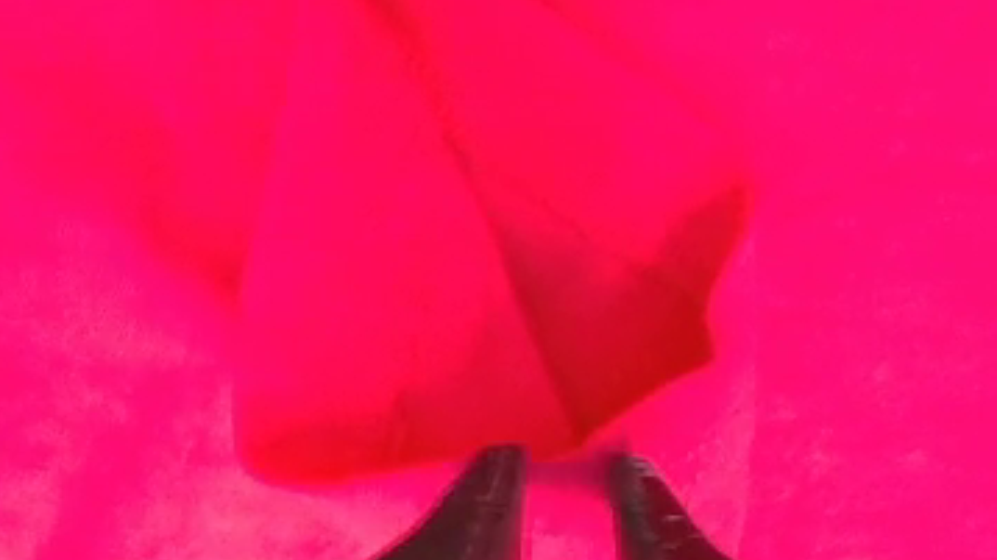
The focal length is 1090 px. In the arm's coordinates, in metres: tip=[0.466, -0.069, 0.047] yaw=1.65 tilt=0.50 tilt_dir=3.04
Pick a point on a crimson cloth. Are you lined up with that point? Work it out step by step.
Crimson cloth: pixel (875, 93)
Spot straight below the gripper: (552, 395)
Error right in the picture ≈ 0.049 m
Error up in the picture ≈ 0.048 m
Picture right, in the arm's axes = (cos(yaw), sin(yaw)) = (cos(1.65), sin(1.65)) = (-0.079, 0.997)
Picture up, in the arm's axes = (-sin(yaw), cos(yaw)) = (-0.997, -0.079)
Move = error right * picture right + error up * picture up = 0.049 * (-0.079, 0.997) + 0.048 * (-0.997, -0.079) = (-0.052, 0.045) m
Target = tip + move = (0.466, -0.069) + (-0.052, 0.045) = (0.414, -0.024) m
Distance to move = sqrt((-0.052)^2 + 0.045^2) = 0.069 m
Lined up (within 0.02 m)? 0.069 >= 0.02, so no
